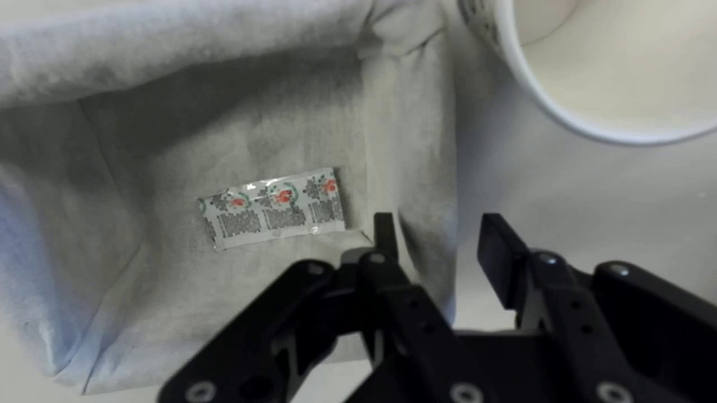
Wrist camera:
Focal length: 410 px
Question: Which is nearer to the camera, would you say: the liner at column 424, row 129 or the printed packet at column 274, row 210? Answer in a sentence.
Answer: Between the liner at column 424, row 129 and the printed packet at column 274, row 210, the one closer to the camera is the liner.

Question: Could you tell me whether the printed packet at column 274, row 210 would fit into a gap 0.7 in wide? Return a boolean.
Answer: False

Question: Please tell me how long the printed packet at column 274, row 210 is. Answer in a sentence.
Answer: Measured end to end, the printed packet at column 274, row 210 is approximately 7.3 cm.

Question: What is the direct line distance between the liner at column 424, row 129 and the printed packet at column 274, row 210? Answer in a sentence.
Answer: As the crow flies, the liner at column 424, row 129 to the printed packet at column 274, row 210 is 11.2 cm.

